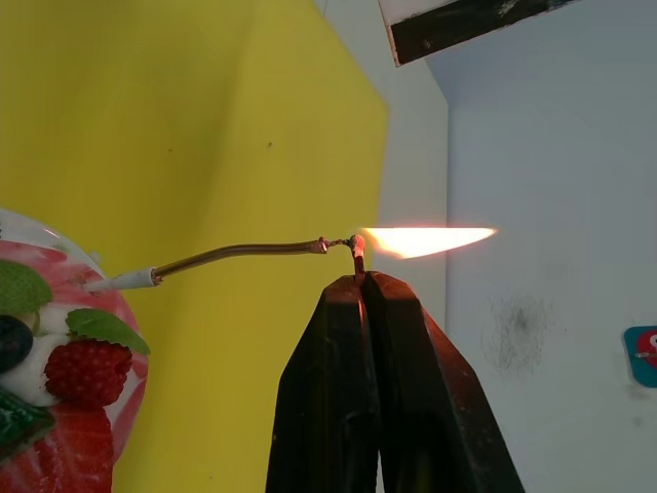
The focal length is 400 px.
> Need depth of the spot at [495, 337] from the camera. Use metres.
around 0.592 metres
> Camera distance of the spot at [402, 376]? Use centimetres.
around 6.2 centimetres
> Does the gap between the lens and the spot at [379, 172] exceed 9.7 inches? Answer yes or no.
yes
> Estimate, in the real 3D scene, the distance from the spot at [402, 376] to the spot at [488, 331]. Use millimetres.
around 595 millimetres
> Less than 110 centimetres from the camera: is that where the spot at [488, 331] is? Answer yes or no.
yes
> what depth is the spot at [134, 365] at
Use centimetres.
around 12.7 centimetres
